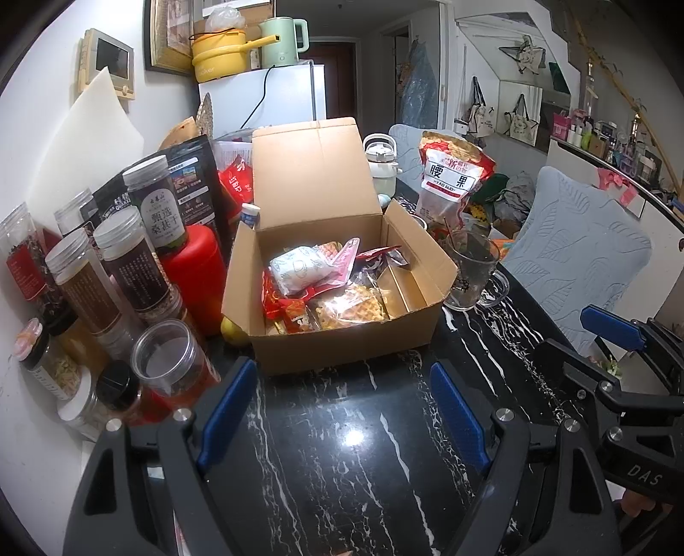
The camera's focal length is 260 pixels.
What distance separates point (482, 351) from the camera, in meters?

0.343 m

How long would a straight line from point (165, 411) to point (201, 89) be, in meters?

1.100 m

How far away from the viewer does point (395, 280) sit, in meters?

0.374 m

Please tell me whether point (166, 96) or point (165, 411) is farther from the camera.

point (166, 96)

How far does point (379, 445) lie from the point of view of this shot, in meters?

0.258 m

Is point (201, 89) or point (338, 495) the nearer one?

point (338, 495)

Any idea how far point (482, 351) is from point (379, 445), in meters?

0.207 m

